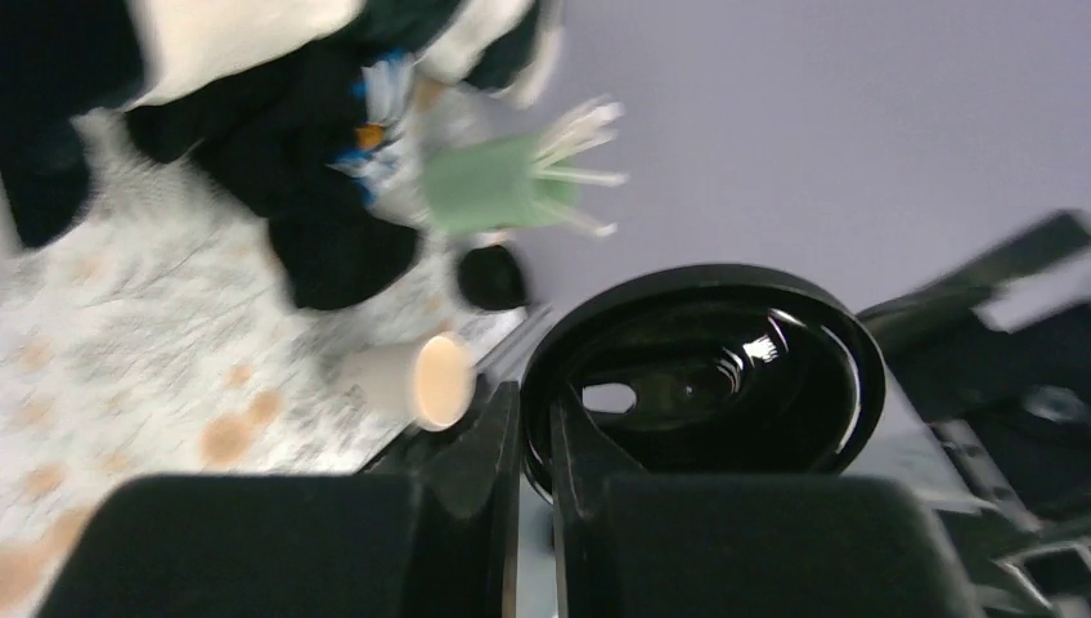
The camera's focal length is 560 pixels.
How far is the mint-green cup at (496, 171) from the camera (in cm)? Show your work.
Actual size ≈ 10.2 cm
Edges: (490, 140), (508, 228)
Size in the image = √((508 - 490)² + (228 - 140)²) = 90 px
Depth = focal length × actual size / size in the image = 560 × 10.2 / 90 = 63.5 cm
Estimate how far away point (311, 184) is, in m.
0.466
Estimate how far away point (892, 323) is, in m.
0.241
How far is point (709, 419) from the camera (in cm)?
15.1
